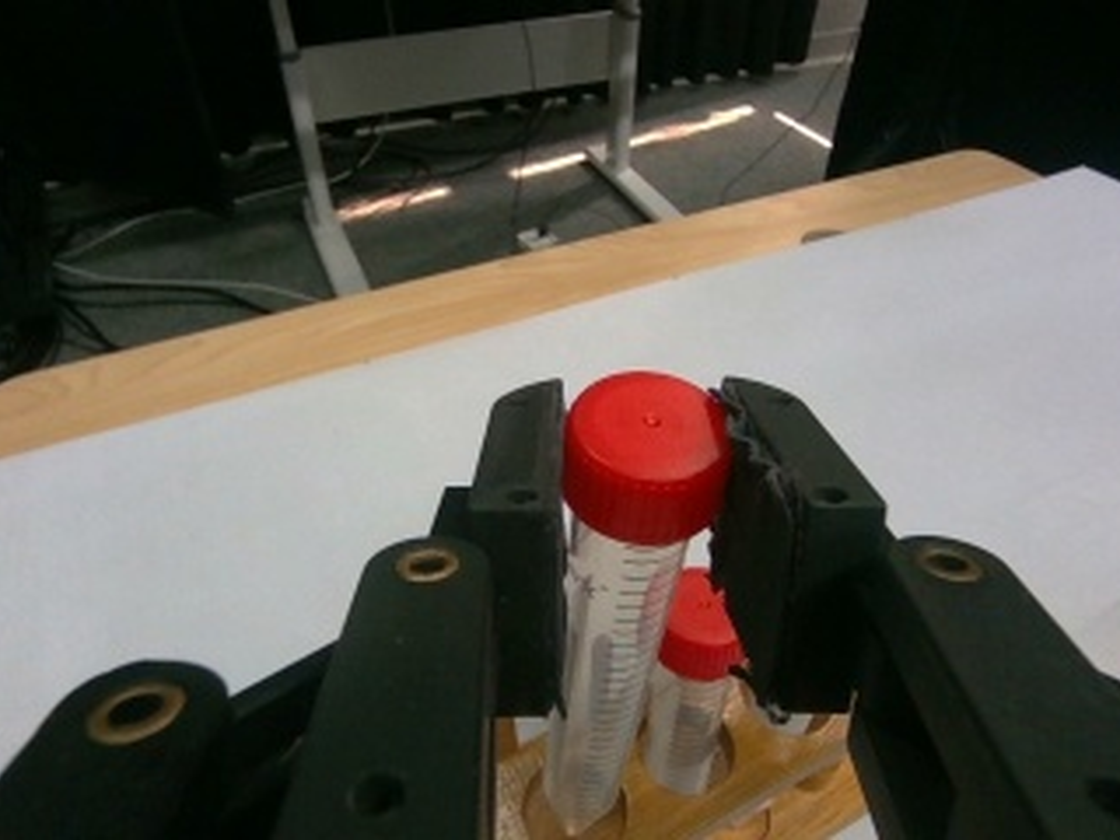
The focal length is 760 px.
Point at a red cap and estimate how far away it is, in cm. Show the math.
Location: (645, 425)
Endpoints: (647, 372), (647, 544)
Apparent size = 544 - 372 = 172 px
Actual size: about 2.0 cm
Distance = focal length * actual size / apparent size = 760 * 2.0 / 172 = 8.8 cm
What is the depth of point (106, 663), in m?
0.28
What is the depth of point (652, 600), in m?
0.10
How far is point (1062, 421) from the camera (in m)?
0.39
